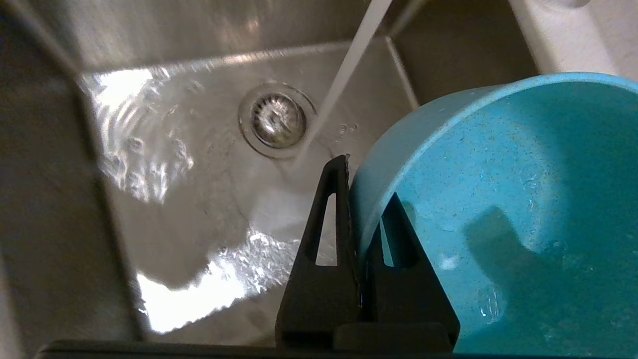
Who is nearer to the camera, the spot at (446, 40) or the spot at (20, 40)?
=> The spot at (20, 40)
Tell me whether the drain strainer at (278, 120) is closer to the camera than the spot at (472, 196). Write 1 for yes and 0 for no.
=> 0
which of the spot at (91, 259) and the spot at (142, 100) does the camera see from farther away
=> The spot at (142, 100)
